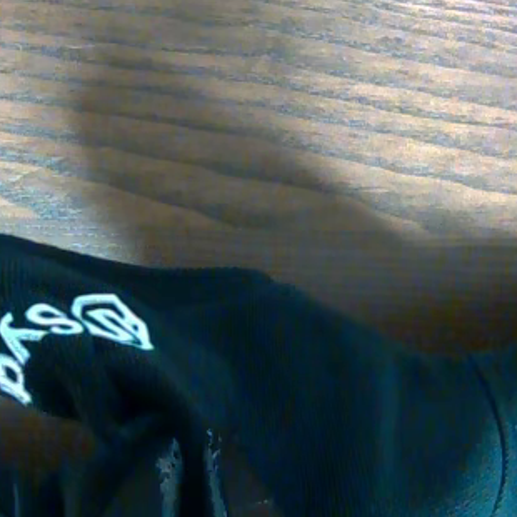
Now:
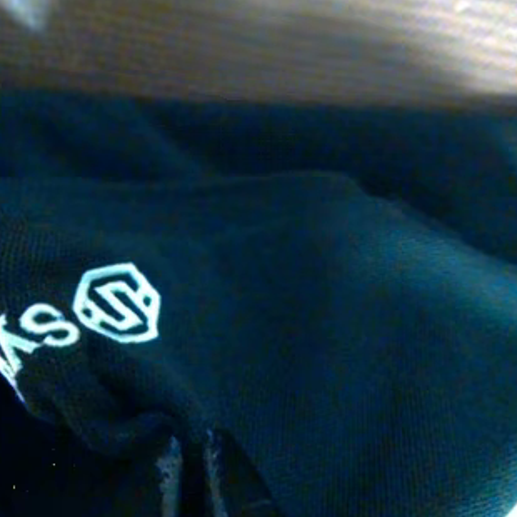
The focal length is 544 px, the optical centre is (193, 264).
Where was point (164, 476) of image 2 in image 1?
on the gripper
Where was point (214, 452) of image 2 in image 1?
on the gripper
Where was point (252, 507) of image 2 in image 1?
on the gripper
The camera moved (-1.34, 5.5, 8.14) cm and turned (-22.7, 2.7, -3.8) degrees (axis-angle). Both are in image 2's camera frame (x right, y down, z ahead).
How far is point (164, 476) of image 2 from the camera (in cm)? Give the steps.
Match in image 1: it moves with the camera, so can't triangulate
Depth: about 7.5 cm
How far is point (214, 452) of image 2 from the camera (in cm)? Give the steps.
Match in image 1: it moves with the camera, so can't triangulate
Depth: about 8.3 cm
